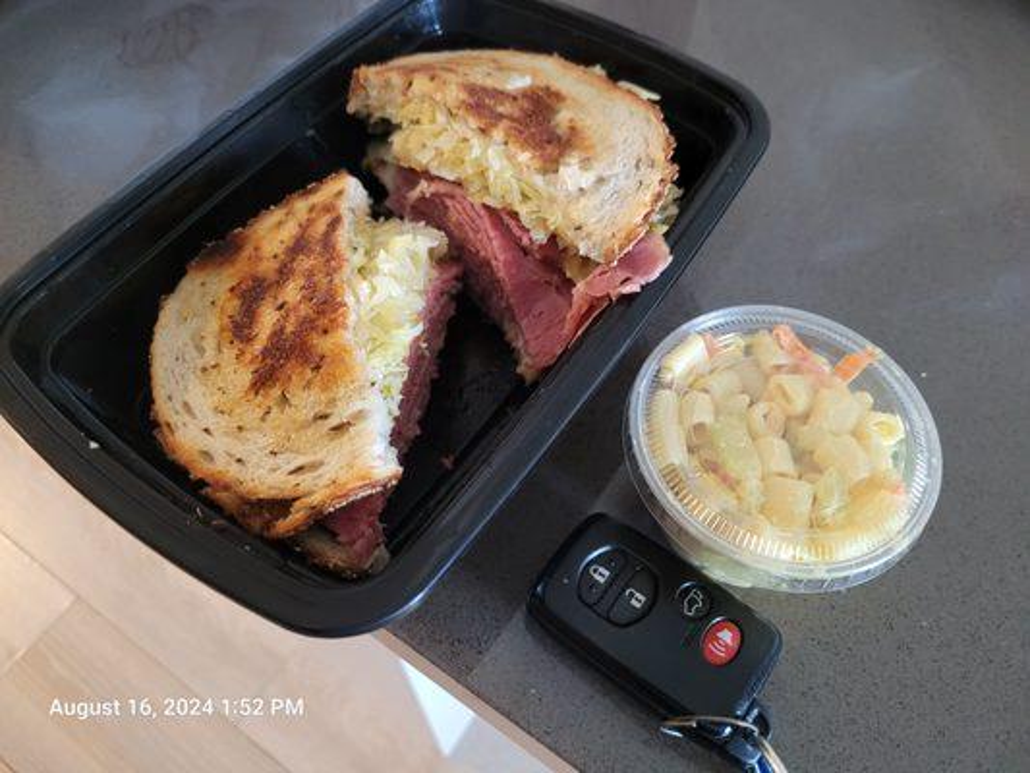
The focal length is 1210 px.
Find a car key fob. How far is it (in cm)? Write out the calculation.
Pixel: (656, 623)
Endpoints: (551, 559), (760, 688)
Span in the image = sqrt((760 - 551)^2 + (688 - 559)^2) = 246 px
True span: about 6.6 cm
Depth = focal length * true span / span in the image = 1210 * 6.6 / 246 = 32.5 cm
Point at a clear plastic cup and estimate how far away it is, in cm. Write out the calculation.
Pixel: (772, 542)
Endpoints: (629, 457), (938, 487)
Span in the image = sqrt((938 - 629)^2 + (487 - 457)^2) = 310 px
True span: about 8.5 cm
Depth = focal length * true span / span in the image = 1210 * 8.5 / 310 = 33.2 cm
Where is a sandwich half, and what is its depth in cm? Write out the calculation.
Pixel: (306, 366)
Endpoints: (271, 536), (341, 172)
Span in the image = sqrt((341 - 271)^2 + (536 - 172)^2) = 371 px
True span: about 11.0 cm
Depth = focal length * true span / span in the image = 1210 * 11.0 / 371 = 35.9 cm
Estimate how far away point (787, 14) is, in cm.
50.7
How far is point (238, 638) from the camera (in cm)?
47.6
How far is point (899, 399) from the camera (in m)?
0.354
